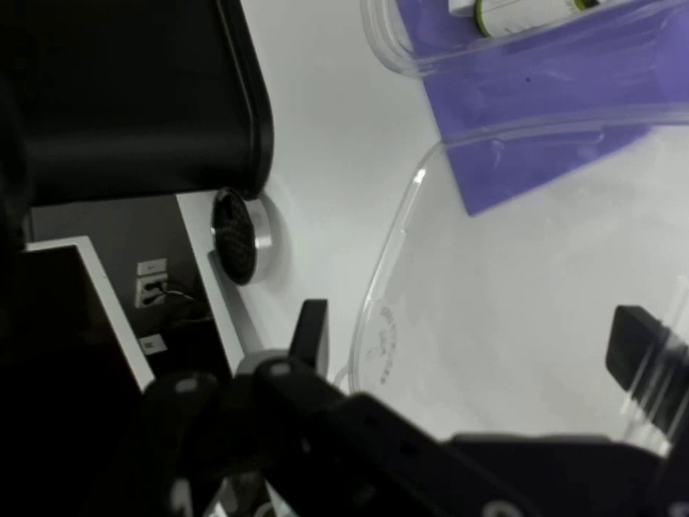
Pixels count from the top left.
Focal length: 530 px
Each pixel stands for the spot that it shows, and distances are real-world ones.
- What is the Euclidean distance between point (400, 240) and point (474, 457)? No need to be exact. Tell me briefly.
- Around 274 mm.
- Need to know the nearer one: point (111, 239) or point (112, 100). Tell me briefly.
- It looks like point (112, 100) is nearer.
- Which is the more distant of point (400, 240) and point (349, 316)? Tell me briefly.
- The farther one is point (349, 316).
- Is point (474, 457) set back farther from the camera than point (616, 231)? True or false?
- False.
- Let me know the depth of point (650, 202). No need to be exact. Tell me briefly.
- Roughly 223 mm.
